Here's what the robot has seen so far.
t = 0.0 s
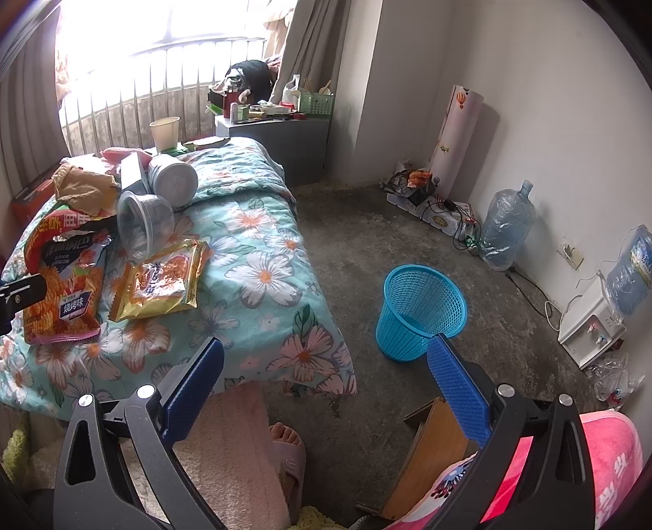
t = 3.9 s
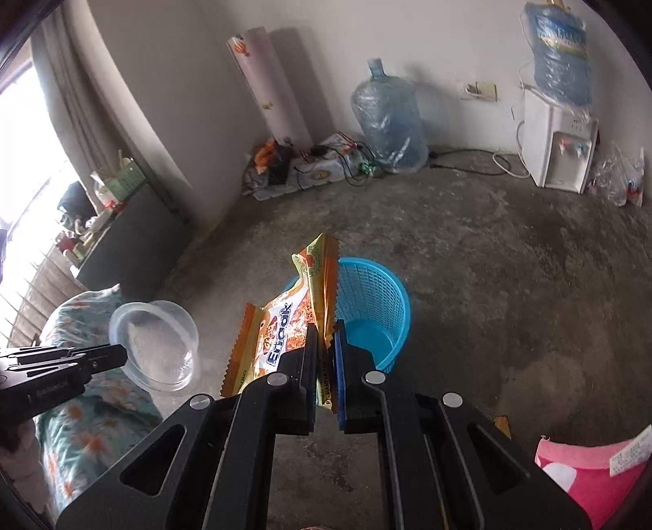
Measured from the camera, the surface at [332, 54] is 81.9 centimetres away.
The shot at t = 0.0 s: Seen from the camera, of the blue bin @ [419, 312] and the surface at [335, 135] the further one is the surface at [335, 135].
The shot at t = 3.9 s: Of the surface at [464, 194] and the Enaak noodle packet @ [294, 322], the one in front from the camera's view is the Enaak noodle packet @ [294, 322].
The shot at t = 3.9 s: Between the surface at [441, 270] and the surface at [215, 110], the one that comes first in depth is the surface at [441, 270].
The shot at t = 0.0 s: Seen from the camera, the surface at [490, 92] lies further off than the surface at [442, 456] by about 55.1 centimetres.
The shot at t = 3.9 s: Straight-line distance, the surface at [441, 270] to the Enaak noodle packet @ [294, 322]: 61.1 centimetres.
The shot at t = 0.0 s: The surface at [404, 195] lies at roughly 122.4 centimetres from the camera.
